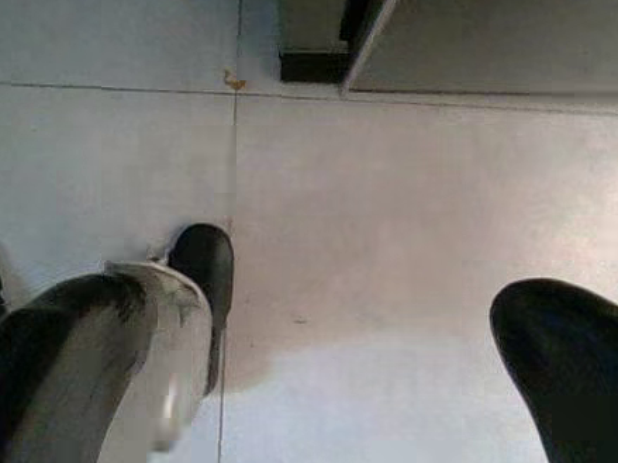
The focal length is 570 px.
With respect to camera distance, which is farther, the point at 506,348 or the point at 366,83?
the point at 366,83

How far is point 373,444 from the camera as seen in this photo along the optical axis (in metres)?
0.659

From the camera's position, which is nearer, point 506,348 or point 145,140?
point 506,348

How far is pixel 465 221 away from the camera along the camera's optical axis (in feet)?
2.124

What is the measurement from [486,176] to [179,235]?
1.155 ft

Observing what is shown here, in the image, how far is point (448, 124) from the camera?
64.1cm

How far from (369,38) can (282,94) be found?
185 millimetres

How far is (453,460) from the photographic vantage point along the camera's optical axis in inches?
26.14

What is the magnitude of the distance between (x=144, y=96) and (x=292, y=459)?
1.482ft

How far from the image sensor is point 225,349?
0.648m

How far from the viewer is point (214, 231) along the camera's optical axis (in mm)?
622

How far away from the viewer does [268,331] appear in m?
0.649

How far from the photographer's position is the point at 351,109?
0.636 m

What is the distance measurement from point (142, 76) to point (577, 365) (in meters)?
0.628

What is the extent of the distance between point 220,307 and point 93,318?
1.770ft

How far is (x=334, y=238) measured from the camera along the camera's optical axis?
25.35 inches

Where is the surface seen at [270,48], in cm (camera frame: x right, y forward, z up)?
(-4.3, 63.1, 20.4)

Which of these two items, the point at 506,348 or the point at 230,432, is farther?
the point at 230,432

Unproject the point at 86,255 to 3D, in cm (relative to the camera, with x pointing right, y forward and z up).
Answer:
(-25.7, 64.1, -2.8)

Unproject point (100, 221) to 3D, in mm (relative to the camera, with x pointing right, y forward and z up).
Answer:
(-240, 639, 11)

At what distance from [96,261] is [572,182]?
0.549 metres
